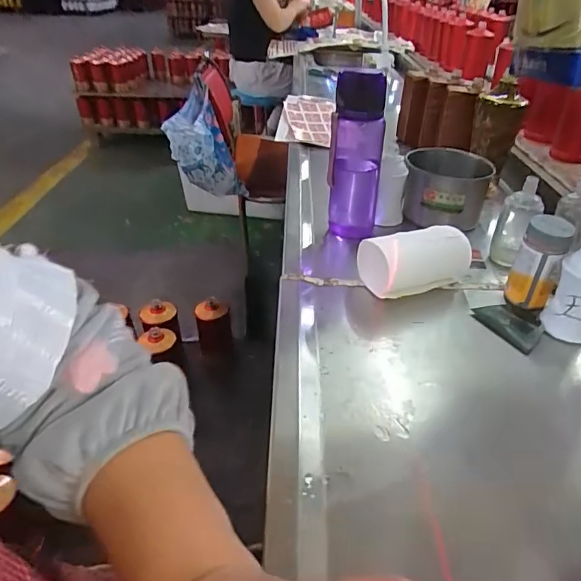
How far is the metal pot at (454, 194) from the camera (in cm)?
76.6
